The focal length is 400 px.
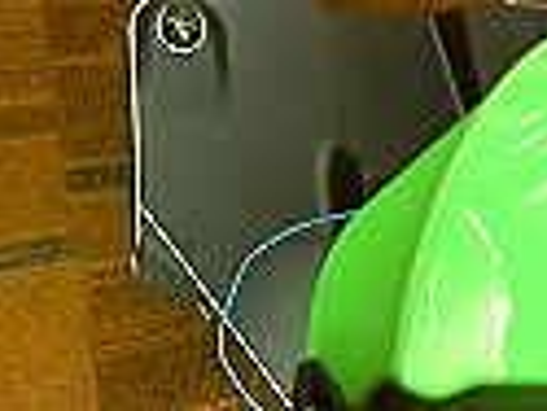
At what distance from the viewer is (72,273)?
0.661m

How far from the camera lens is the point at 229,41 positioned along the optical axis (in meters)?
0.440

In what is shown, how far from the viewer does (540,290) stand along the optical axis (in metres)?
0.173

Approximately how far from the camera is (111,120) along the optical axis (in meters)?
0.684

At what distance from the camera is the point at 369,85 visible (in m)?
0.499

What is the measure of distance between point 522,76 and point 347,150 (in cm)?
31.9

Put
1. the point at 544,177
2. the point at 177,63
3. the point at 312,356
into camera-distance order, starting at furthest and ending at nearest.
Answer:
the point at 177,63, the point at 544,177, the point at 312,356

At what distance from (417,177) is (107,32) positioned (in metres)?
0.725

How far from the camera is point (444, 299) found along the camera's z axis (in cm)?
17.7

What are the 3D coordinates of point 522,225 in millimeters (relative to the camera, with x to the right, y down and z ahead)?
(105, 8, 171)

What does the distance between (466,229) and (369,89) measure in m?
0.361

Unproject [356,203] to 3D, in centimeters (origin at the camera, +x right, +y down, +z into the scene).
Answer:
(9.2, -0.2, 44.5)

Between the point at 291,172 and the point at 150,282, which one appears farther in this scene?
the point at 291,172

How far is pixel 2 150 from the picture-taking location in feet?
2.138

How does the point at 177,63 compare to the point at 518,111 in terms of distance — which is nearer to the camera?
the point at 518,111

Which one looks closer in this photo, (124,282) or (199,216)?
(199,216)

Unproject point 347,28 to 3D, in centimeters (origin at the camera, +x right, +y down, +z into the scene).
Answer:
(9.1, -21.8, 49.2)

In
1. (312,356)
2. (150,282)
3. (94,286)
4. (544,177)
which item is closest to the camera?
(312,356)

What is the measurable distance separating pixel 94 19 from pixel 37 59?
0.395ft

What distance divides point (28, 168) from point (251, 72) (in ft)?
1.491

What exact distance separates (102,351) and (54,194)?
0.280 metres

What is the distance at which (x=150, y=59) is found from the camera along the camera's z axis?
0.415 meters

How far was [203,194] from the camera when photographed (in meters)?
0.401
